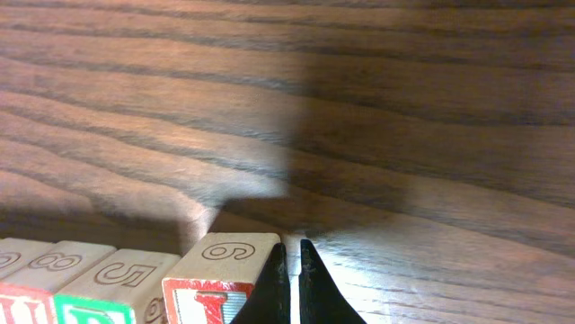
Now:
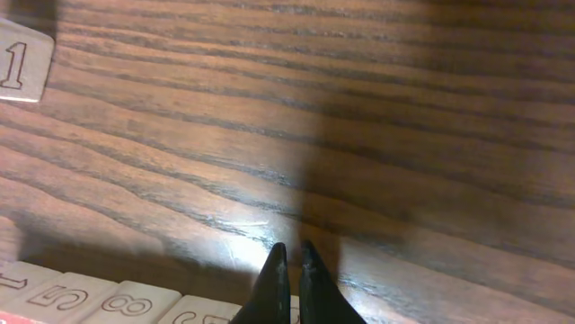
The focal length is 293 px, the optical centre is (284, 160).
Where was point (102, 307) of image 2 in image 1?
[29, 265]
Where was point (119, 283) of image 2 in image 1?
[55, 243]
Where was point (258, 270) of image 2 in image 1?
[183, 218]
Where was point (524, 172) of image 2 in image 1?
[433, 89]
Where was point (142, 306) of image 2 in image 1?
[71, 261]
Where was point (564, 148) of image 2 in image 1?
[472, 59]
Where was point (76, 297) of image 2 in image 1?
[8, 259]
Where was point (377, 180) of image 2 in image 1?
[287, 113]
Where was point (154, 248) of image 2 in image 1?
[82, 206]
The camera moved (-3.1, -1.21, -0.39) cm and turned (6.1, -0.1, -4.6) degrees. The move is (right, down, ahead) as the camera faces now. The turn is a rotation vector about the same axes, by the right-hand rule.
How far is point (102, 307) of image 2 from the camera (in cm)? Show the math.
Match in image 1: (29, 265)
Lens distortion: small
Corrected for the turn = (29, 265) rotated by (-6.1, 0.1, 4.6) degrees = (10, 279)
Shift in x = 10 - 102 = -92 px
Pixels from centre = 10 - 284 = -274 px
Depth = (focal length · move right - pixels from centre · move ahead) / shift = (293 · (-3.1) - (-274) · (-0.39)) / (-92) = (-908.3 - 106.86) / (-92) = -1015.16 / (-92) = 11.0 cm
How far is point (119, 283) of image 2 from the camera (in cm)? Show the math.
Match in image 1: (55, 243)
Lens distortion: small
Corrected for the turn = (55, 243) rotated by (-6.1, 0.1, 4.6) degrees = (41, 258)
Shift in x = 41 - 119 = -78 px
Pixels from centre = 41 - 284 = -243 px
Depth = (focal length · move right - pixels from centre · move ahead) / shift = (293 · (-3.1) - (-243) · (-0.39)) / (-78) = (-908.3 - 94.77) / (-78) = -1003.07 / (-78) = 12.9 cm
